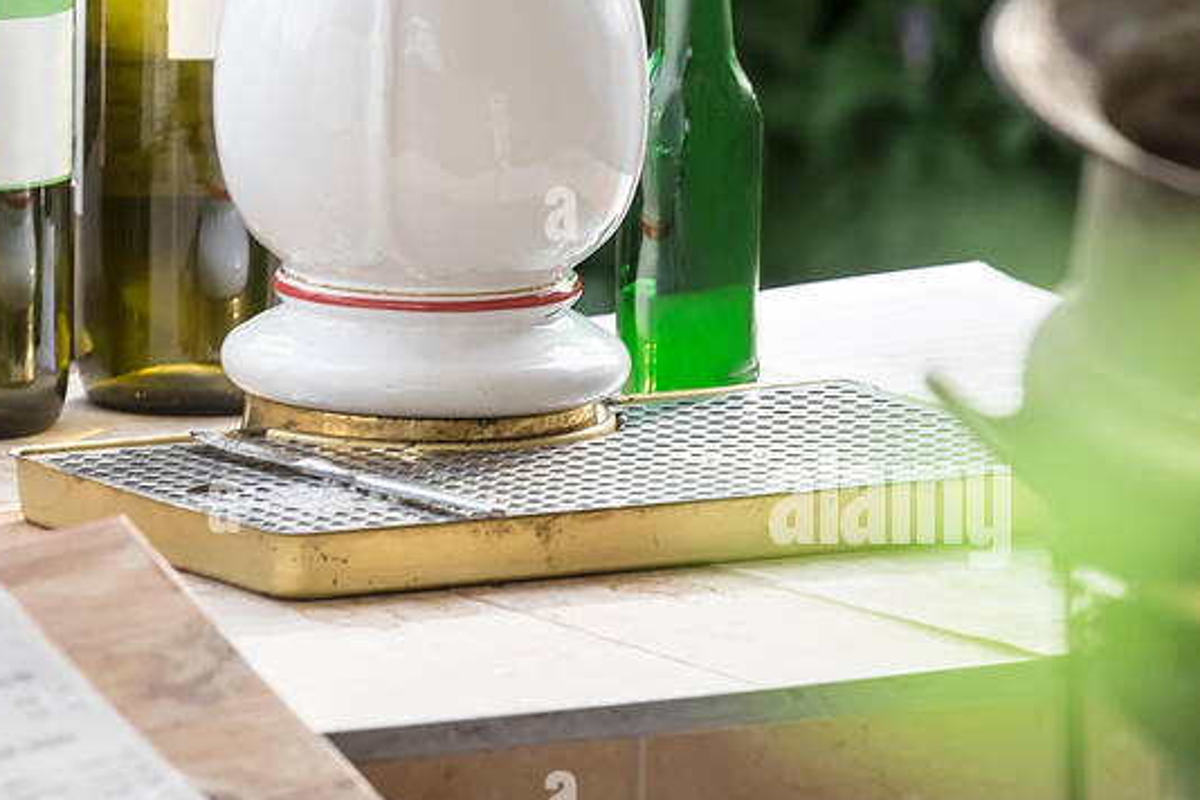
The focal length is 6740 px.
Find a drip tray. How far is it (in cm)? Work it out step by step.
Pixel: (542, 493)
Opposite edges: (28, 511), (1010, 484)
Size in the image = √((1010 - 28)² + (511 - 484)²) = 982 px
Physical size ≈ 40.0 cm
Depth = focal length · physical size / size in the image = 6740 · 40.0 / 982 = 274.5 cm
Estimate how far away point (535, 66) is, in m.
2.79
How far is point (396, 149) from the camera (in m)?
2.78
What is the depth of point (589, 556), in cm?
270.8
